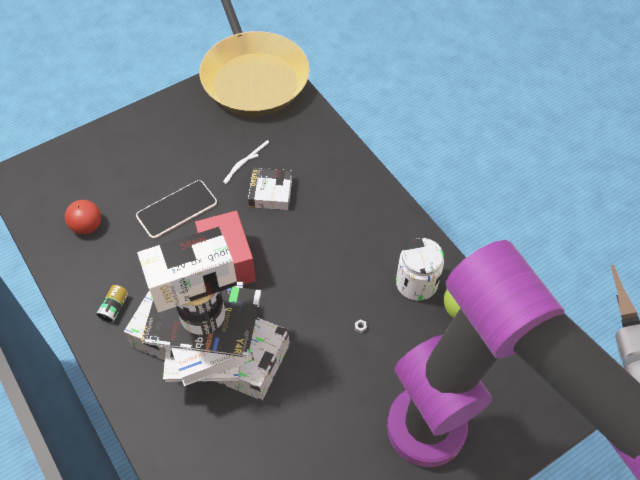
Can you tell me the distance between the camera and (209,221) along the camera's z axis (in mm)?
1394

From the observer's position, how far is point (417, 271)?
1.318m

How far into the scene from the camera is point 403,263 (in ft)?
4.392

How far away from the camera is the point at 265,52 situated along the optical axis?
1739 millimetres

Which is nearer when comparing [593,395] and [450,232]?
[593,395]

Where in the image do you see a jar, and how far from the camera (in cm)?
(419, 269), 131.9 cm

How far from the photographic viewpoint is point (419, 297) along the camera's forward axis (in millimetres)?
1386

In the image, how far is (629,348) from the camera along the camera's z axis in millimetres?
997

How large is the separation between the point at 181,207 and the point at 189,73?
155.0cm

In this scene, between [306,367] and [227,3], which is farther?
[227,3]

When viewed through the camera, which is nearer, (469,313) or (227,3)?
(469,313)

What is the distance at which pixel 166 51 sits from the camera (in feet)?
9.800

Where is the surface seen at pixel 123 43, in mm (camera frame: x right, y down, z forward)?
(-780, -780, 3010)

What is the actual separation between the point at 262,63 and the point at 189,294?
77.5 centimetres

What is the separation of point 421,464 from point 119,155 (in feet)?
2.858

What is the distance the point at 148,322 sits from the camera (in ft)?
4.074

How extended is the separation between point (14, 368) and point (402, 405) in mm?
629

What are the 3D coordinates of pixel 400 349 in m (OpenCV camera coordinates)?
(0.143, 0.195, 1.350)
